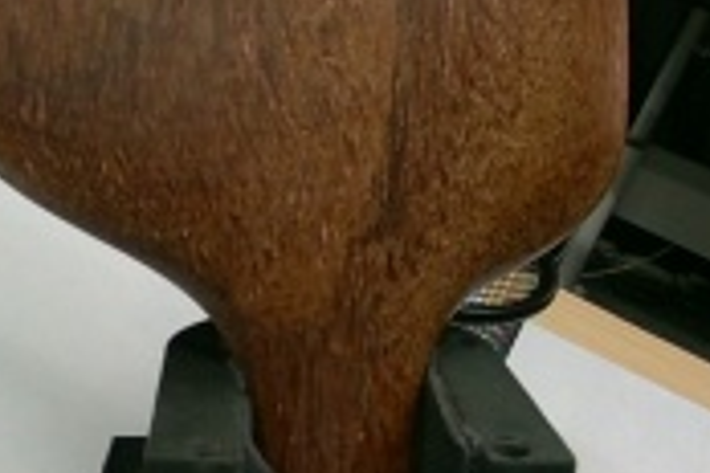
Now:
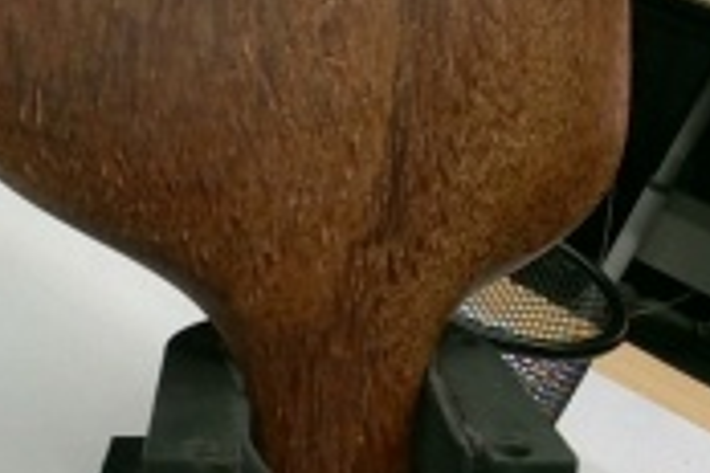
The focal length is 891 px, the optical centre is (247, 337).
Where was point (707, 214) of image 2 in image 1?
[683, 168]
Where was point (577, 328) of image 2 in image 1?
[514, 294]
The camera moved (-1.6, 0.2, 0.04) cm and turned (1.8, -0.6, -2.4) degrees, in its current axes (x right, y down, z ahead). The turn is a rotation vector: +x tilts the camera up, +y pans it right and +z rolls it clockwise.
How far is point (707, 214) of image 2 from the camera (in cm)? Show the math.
Same point in image 1: (683, 168)
Lens distortion: small
Without the rotation = (683, 168) rotated by (-1.8, 0.6, 2.4) degrees = (698, 215)
Parallax in x = 698 - 707 = -9 px, too small to triangulate
Estimated depth ~ 164.3 cm
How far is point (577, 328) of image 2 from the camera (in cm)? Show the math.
Same point in image 1: (514, 294)
Lens distortion: small
Without the rotation = (514, 294) rotated by (-1.8, 0.6, 2.4) degrees = (525, 333)
Parallax in x = 525 - 577 = -52 px
Pixels from centre = 525 - 247 = 278 px
Depth = (focal length * move right - pixels from centre * move ahead) / parallax = (891 * (-1.6) - 278 * 0.04) / (-52) = (-1425.6 - 11.12) / (-52) = -1436.72 / (-52) = 27.6 cm
